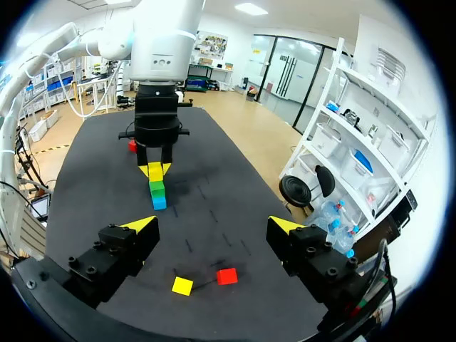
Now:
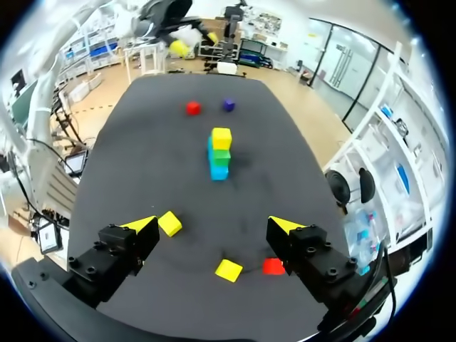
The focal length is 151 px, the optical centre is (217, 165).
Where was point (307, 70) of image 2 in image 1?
[253, 85]
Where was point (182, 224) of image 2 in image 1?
hidden
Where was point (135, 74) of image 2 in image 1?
[89, 110]
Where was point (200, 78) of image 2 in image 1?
hidden
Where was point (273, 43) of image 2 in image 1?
[219, 65]
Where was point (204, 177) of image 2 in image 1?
[149, 207]
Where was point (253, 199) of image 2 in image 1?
[196, 219]
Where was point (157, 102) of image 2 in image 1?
[106, 141]
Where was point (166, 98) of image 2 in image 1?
[113, 137]
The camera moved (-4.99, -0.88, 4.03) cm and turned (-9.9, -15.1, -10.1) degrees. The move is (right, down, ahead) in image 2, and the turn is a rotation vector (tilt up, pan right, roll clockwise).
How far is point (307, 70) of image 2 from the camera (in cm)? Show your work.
In image 1: (253, 85)
Lens distortion: too large to triangulate
Estimated depth ~ 291.6 cm
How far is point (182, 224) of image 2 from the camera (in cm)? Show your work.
In image 1: hidden, so can't triangulate
Estimated depth ~ 25.5 cm
